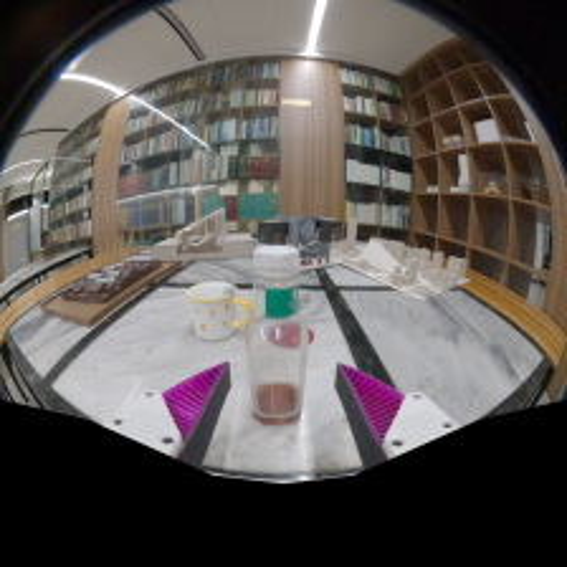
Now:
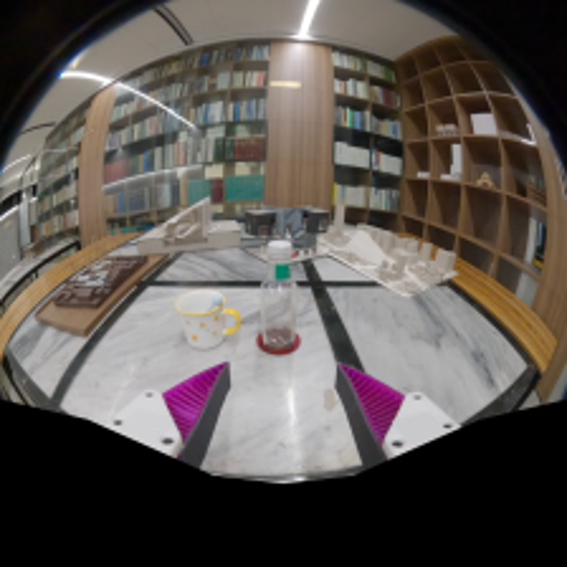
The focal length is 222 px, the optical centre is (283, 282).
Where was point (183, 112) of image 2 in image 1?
[197, 130]
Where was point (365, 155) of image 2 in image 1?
[376, 172]
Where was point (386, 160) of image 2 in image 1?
[395, 177]
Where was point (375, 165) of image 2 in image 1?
[386, 182]
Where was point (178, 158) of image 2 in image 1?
[193, 174]
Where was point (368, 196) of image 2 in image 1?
[379, 213]
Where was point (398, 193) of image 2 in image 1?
[409, 210]
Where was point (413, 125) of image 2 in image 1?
[421, 140]
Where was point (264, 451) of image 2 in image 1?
[271, 444]
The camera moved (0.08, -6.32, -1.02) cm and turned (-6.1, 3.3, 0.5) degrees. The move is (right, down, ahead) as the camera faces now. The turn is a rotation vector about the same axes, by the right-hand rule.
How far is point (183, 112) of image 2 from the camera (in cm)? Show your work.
Same point in image 1: (197, 130)
Lens distortion: too large to triangulate
Estimated depth ≈ 178.6 cm
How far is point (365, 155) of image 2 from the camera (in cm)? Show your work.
Same point in image 1: (376, 172)
Lens distortion: too large to triangulate
Estimated depth ≈ 215.3 cm
